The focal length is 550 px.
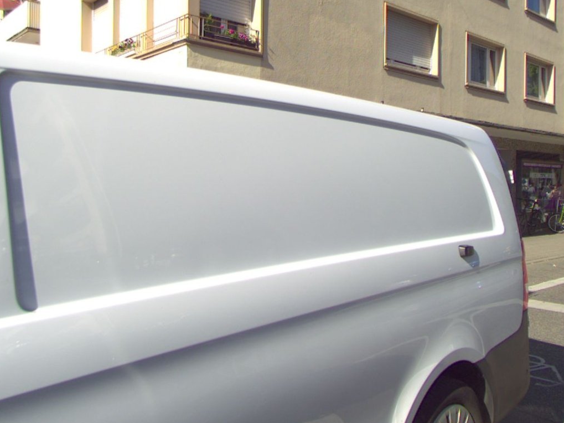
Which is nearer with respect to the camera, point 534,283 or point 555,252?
point 534,283

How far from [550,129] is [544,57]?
3831 mm

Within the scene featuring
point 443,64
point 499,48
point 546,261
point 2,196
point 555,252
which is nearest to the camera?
point 2,196

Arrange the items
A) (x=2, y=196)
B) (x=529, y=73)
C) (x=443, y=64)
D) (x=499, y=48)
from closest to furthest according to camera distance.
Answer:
1. (x=2, y=196)
2. (x=443, y=64)
3. (x=499, y=48)
4. (x=529, y=73)

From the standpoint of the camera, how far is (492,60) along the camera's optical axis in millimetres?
16731

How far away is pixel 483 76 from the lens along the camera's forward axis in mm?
16550

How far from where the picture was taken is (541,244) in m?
14.5

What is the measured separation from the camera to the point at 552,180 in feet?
70.9

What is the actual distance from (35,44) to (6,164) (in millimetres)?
288

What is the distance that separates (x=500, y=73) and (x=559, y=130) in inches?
168

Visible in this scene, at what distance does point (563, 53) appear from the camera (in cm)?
1961

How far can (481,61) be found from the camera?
54.0 feet

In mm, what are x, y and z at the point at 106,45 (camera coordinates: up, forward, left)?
(415, 1380, 456)

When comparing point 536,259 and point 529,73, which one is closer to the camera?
point 536,259

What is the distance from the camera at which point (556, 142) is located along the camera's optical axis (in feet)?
63.6

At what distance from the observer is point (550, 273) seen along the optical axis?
9984 mm

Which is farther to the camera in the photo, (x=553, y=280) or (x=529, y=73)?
(x=529, y=73)

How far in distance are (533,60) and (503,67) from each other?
289 centimetres

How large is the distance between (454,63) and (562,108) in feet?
23.6

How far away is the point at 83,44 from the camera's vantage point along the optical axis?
1.29 metres

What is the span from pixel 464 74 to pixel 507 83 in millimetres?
2503

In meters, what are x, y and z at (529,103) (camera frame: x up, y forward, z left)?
(3.34, 17.93, -7.87)

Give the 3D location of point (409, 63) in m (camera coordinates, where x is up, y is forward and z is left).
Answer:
(3.53, 13.66, -3.14)
